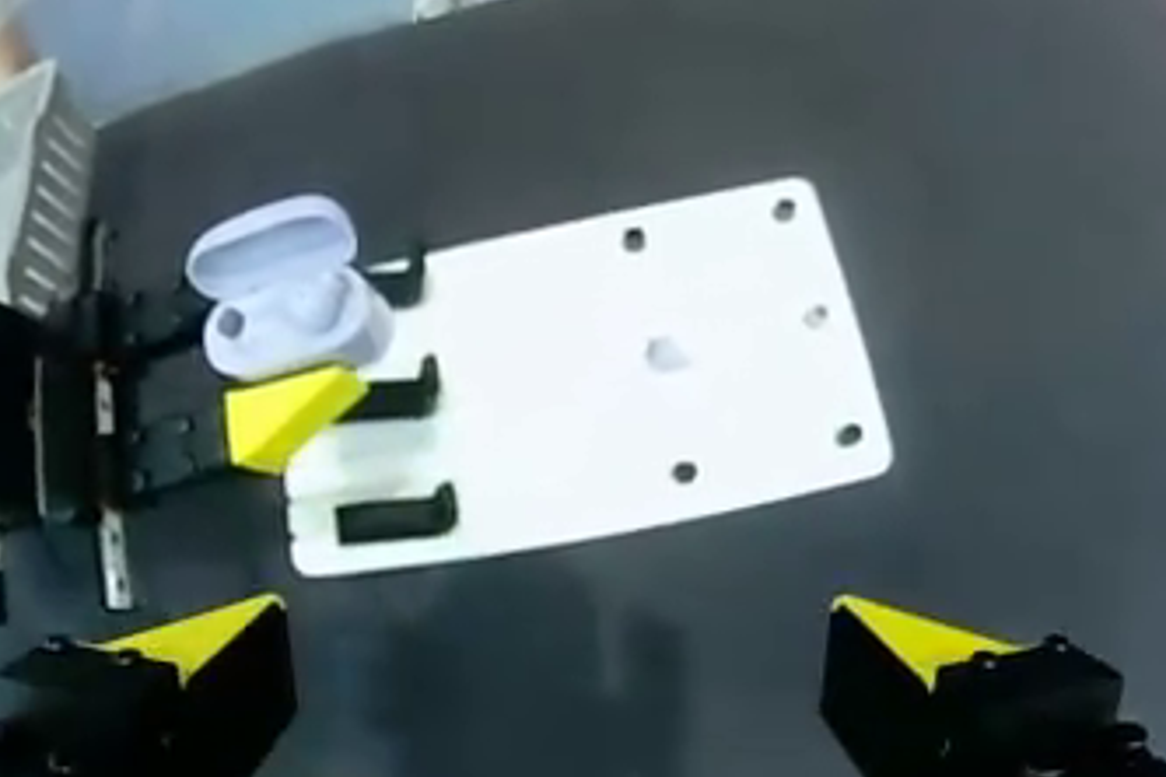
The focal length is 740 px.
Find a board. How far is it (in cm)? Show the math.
Position in the image: (726, 414)
Opposite edges: (538, 230), (599, 536)
Size in pixels = sqrt((599 - 538)^2 + (536 - 230)^2) = 312 px
Physical size: about 15.9 cm
Depth = focal length * physical size / size in pixels = 740 * 15.9 / 312 = 37.7 cm
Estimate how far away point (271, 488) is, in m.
0.361
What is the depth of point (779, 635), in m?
0.317
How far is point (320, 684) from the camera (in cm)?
32.8
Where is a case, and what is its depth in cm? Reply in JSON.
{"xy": [278, 278], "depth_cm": 18.9}
